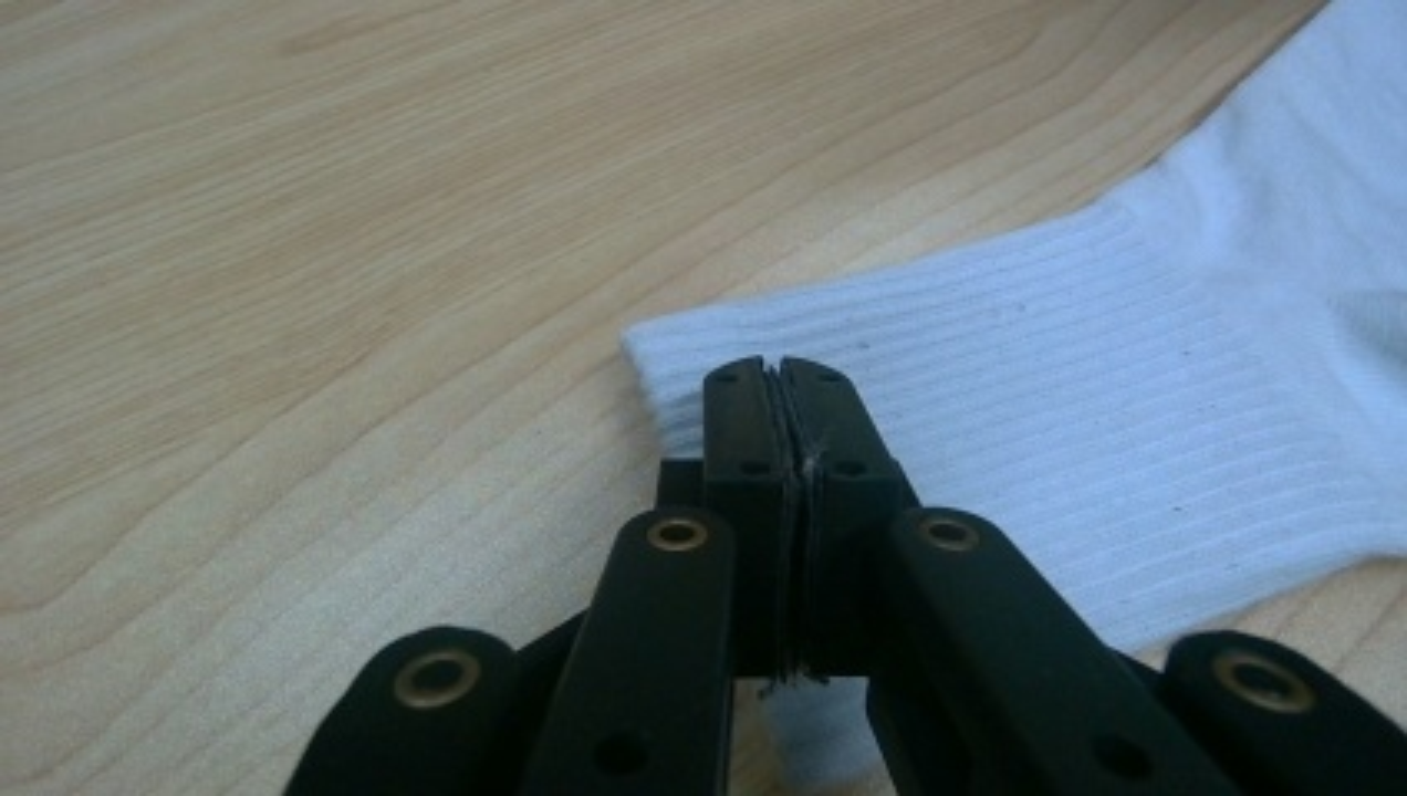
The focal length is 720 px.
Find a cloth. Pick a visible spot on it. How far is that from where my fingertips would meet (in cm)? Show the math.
Where the fingertips would meet: pixel (765, 446), depth ~ 11.4 cm
Cloth: pixel (1126, 369), depth ~ 12.0 cm
Forward = object depth - fingertip depth = 12.0 - 11.4 = 0.6 cm
Right of the fingertips ~ 6.1 cm
Down from the fingertips ~ -1.2 cm
Total distance = sqrt(forward**2 + right**2 + down**2) = sqrt(0.6**2 + 6.1**2 + (-1.2)**2) = 6.2 cm
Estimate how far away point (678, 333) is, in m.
0.12
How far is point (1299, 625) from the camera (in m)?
0.10
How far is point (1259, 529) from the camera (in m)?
0.11
